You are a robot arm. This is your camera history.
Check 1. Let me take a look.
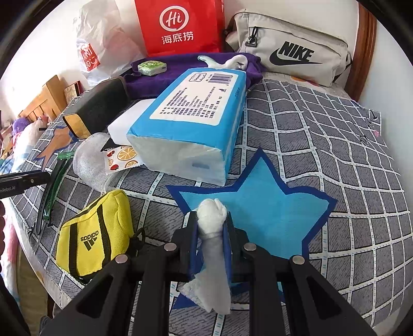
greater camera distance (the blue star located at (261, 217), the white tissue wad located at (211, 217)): The blue star
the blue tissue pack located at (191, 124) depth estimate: 12.0 centimeters
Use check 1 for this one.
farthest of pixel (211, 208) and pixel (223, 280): Pixel (211, 208)
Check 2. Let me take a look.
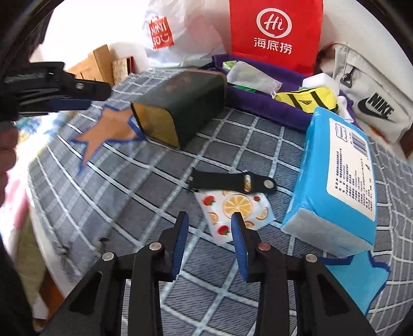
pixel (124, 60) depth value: 56.1 centimeters
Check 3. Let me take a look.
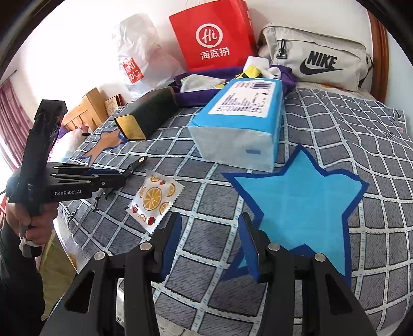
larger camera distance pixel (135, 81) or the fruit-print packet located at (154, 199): Pixel (135, 81)
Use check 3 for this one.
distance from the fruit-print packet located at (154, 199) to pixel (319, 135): 23.4 centimeters
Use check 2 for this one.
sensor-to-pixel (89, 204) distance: 15.5 centimeters
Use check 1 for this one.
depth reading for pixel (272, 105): 22.6 centimeters
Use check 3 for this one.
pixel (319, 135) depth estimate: 17.9 centimeters
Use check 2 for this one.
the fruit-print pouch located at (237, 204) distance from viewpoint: 15.0 centimeters
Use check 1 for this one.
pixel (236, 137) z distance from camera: 18.3 centimeters
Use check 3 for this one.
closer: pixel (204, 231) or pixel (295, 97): Pixel (204, 231)
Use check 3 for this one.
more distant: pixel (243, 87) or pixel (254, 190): Pixel (243, 87)
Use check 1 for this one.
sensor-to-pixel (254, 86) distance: 27.0 centimeters
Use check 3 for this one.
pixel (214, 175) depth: 17.8 centimeters
